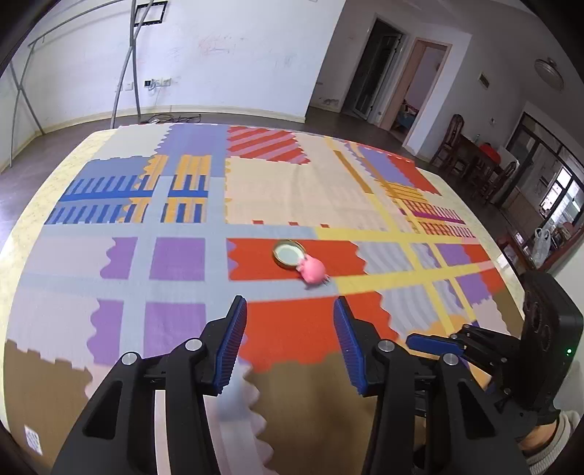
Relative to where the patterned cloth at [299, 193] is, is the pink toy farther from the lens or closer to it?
Closer
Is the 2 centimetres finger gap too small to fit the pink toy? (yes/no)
Yes
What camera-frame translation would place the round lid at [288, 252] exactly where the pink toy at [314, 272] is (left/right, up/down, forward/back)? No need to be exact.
3 centimetres right, then 2 centimetres down, then 3 centimetres back
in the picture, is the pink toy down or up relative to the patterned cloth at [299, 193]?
Down
